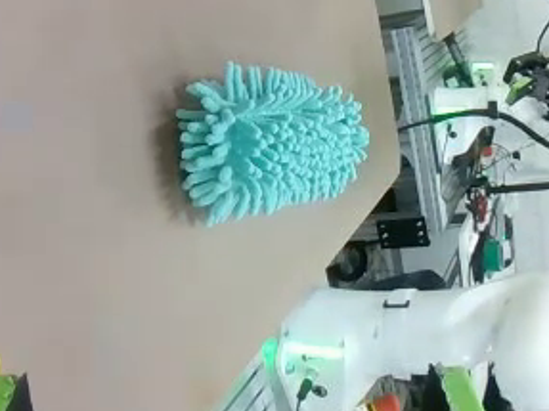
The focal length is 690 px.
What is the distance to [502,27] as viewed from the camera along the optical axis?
259.7 centimetres

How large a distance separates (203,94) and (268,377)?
1.684 ft

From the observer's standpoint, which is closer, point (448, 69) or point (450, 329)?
point (450, 329)

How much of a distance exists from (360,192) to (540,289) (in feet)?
0.812

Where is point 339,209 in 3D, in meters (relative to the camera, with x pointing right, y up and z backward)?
(0.072, -0.004, -0.759)

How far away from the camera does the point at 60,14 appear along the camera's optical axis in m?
0.376

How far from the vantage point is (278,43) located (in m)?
0.640

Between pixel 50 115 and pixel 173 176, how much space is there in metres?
0.123

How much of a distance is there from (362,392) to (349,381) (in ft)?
0.110

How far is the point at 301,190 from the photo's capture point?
0.563 m

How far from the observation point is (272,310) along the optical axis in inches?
23.63

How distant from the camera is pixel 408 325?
0.856 meters

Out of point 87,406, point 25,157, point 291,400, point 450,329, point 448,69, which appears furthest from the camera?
point 448,69

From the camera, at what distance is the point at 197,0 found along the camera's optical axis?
0.512m

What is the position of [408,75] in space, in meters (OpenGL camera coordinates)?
(0.360, 0.345, -1.812)

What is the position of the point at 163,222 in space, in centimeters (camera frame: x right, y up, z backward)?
(-7.4, -1.2, -46.1)

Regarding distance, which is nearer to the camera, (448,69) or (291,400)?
(291,400)

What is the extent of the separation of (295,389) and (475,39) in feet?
6.918

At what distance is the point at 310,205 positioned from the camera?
689mm

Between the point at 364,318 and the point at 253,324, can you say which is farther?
the point at 364,318

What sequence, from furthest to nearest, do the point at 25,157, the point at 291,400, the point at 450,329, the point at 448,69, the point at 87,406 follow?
the point at 448,69, the point at 291,400, the point at 450,329, the point at 87,406, the point at 25,157

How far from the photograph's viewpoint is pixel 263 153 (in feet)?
1.626

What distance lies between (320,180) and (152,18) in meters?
0.210
